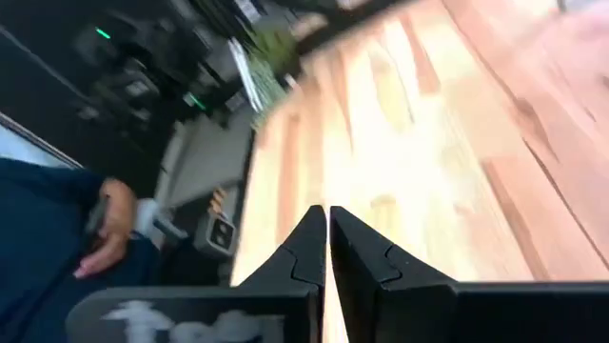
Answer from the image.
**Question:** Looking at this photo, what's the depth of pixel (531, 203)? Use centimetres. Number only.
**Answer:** 26.6

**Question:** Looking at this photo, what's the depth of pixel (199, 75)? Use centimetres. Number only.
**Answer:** 82.6

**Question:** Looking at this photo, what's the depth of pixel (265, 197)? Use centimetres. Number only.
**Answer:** 46.5

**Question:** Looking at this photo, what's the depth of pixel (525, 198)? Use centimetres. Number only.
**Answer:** 27.0

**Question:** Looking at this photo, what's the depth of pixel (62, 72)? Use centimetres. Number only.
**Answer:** 97.7

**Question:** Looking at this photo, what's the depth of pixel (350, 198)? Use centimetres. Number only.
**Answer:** 37.7

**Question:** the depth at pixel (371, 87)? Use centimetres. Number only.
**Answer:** 48.3

